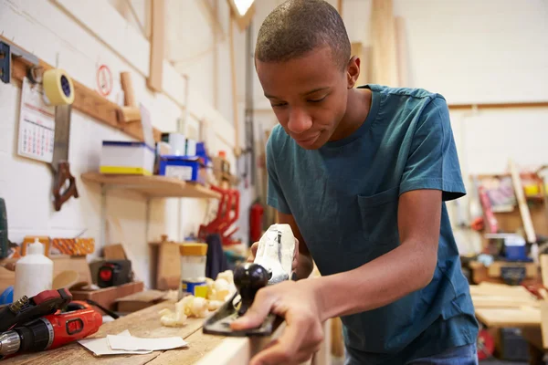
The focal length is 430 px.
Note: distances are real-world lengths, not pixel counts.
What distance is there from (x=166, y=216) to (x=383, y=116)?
91.3 inches

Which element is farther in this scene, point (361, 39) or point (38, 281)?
point (361, 39)

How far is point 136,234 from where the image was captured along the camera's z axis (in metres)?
2.54

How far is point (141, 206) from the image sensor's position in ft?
8.63

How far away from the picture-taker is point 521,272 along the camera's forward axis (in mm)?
4488

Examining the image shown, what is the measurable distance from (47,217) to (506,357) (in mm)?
4265

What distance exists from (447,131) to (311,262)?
0.59 meters

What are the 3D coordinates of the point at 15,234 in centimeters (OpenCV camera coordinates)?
(-93, 19, 153)

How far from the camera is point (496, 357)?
427cm

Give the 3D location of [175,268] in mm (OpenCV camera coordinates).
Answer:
(-580, 510, 2514)

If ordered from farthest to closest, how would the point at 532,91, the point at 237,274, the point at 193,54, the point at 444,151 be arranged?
1. the point at 532,91
2. the point at 193,54
3. the point at 444,151
4. the point at 237,274

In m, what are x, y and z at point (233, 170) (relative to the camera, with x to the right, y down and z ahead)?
(-0.50, -0.15, 5.22)

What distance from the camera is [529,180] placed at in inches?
199

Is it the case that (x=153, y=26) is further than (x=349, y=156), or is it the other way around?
(x=153, y=26)

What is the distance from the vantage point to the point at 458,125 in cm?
551

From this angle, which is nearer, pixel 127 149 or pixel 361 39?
pixel 127 149

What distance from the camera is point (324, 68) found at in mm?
821

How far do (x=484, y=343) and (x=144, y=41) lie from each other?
418cm

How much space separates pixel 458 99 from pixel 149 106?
4.26m

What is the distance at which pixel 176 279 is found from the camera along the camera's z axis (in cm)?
244

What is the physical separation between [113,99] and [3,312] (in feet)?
4.89

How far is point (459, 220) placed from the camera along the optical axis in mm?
5254

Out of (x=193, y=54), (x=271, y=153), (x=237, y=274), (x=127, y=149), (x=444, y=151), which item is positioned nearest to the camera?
(x=237, y=274)
